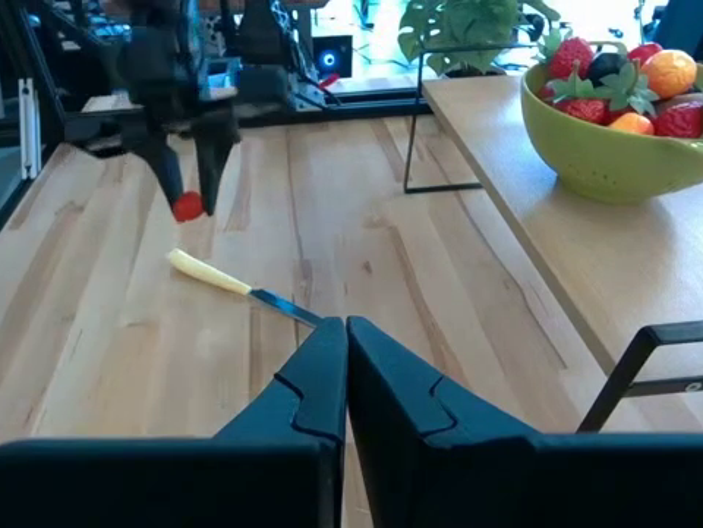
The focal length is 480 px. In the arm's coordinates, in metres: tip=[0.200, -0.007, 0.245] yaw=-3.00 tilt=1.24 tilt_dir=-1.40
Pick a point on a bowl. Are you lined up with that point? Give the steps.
Bowl: at (640, 140)
Spot straight below the gripper: below the picture
Gap right in the picture ≈ 0.175 m
Gap up in the picture ≈ 0.178 m
Picture right, in the arm's axes = (cos(yaw), sin(yaw)) = (cos(-3.00), sin(-3.00)) = (-0.990, -0.141)
Picture up, in the arm's axes = (-sin(yaw), cos(yaw)) = (0.141, -0.990)
Move = gap right × picture right + gap up × picture up = 0.175 × (-0.990, -0.141) + 0.178 × (0.141, -0.990) = (-0.148, -0.201) m
New position = tip + move = (0.200, -0.007) + (-0.148, -0.201) = (0.052, -0.208) m
Length of the move = √((-0.148)² + (-0.201)²) = 0.250 m
Lined up (within 0.02 m)? 0.250 ≥ 0.02, so no
